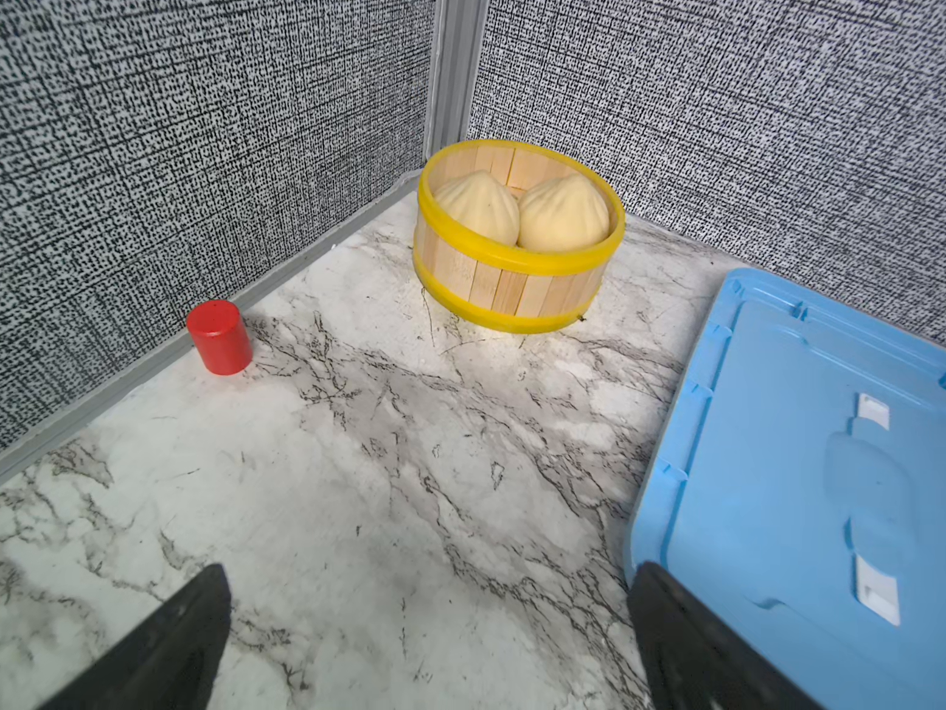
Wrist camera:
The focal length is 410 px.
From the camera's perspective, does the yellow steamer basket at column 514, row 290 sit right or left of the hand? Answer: Right.
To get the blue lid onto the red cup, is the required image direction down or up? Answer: Up.
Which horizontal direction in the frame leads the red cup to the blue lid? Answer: Right.
